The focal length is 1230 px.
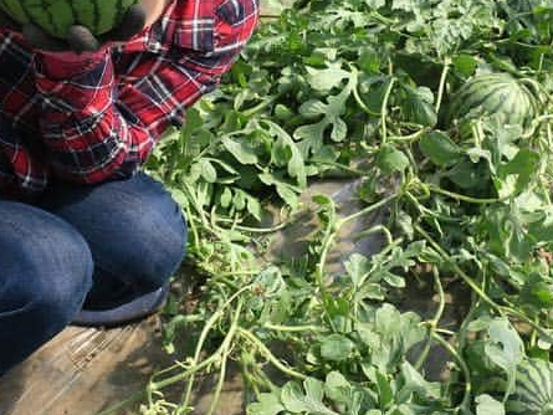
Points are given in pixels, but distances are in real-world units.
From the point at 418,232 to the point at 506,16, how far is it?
98 centimetres

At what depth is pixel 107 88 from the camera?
230 cm

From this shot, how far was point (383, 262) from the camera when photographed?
2.94 metres

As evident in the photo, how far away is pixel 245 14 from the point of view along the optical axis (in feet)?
8.91

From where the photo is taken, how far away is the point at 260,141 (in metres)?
3.19

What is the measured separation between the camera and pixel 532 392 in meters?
2.64

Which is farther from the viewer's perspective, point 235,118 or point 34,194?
point 235,118

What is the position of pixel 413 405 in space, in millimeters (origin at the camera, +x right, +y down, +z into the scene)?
(285, 411, 2577)

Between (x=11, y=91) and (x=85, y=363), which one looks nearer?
(x=11, y=91)

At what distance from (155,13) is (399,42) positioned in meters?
1.31

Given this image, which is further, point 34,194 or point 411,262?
point 411,262

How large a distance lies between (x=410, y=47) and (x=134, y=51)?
46.7 inches

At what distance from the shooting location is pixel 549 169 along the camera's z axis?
127 inches

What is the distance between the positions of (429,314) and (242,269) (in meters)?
0.49

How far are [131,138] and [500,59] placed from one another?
4.51 feet

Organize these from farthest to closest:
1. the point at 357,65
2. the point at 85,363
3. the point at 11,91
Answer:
the point at 357,65, the point at 85,363, the point at 11,91

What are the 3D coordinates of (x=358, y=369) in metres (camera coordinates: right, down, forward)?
(0.18, 0.35, 2.67)

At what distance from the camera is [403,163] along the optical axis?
308 cm

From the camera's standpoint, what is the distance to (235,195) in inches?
122

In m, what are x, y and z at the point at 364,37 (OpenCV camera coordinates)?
(0.25, -0.48, 3.44)

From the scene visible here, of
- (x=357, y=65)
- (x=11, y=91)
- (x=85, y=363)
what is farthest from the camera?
(x=357, y=65)

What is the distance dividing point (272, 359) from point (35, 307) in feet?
1.86

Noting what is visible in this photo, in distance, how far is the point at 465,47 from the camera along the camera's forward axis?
11.8 ft
